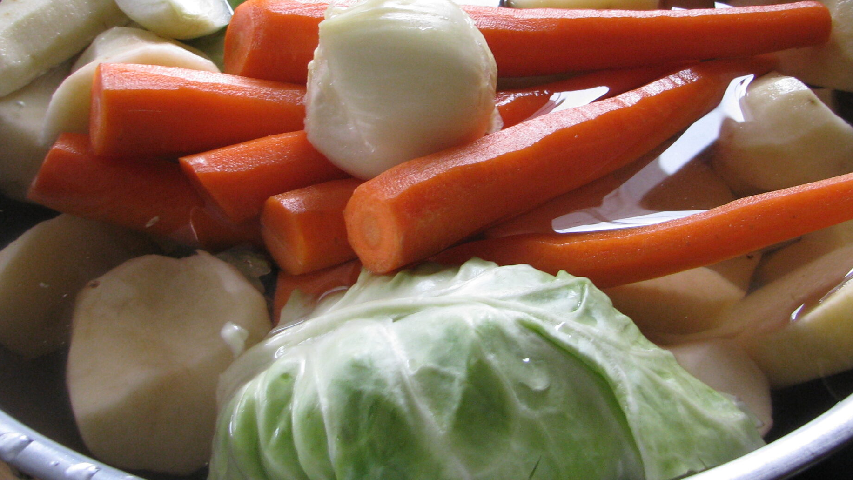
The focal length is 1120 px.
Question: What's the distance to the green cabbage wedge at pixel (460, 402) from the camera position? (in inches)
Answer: 10.3 inches

